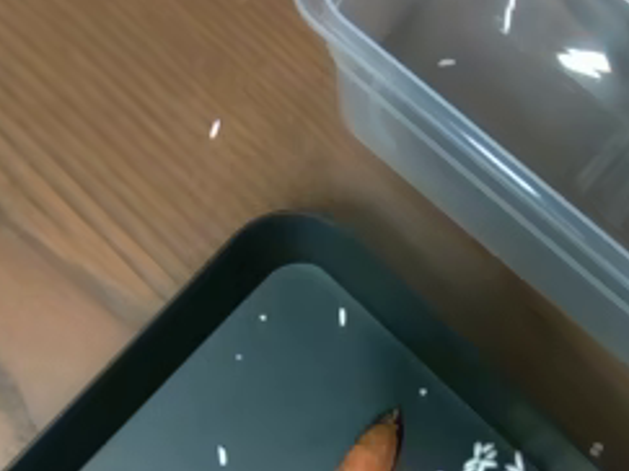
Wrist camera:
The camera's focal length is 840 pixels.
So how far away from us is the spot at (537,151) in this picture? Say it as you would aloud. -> thirty-one centimetres
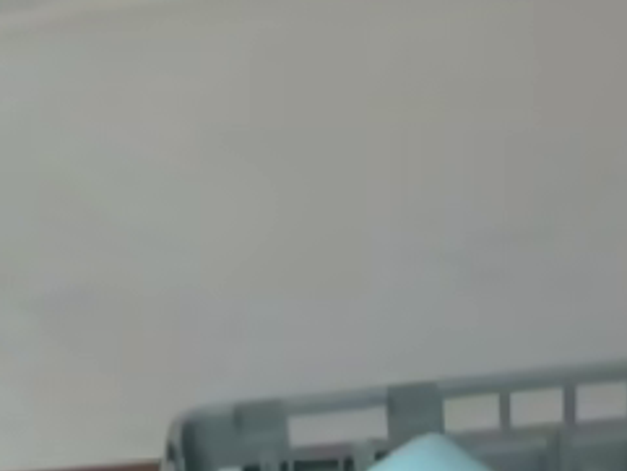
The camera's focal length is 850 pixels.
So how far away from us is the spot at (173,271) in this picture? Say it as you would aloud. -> sixty-three centimetres
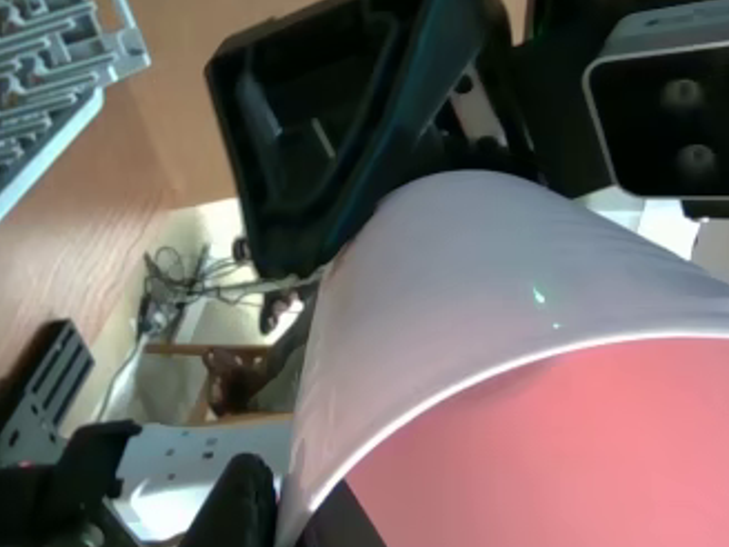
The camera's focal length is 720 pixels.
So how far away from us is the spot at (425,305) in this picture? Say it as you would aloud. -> nine centimetres
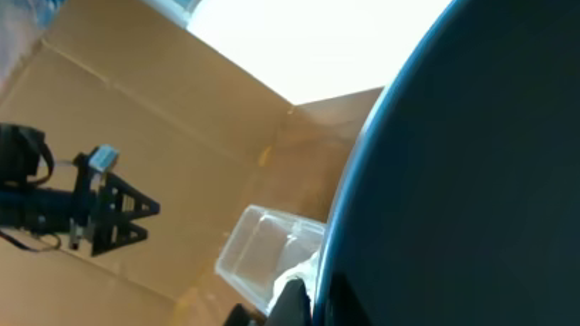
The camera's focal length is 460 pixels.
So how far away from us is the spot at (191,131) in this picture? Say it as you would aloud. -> one hundred eighteen centimetres
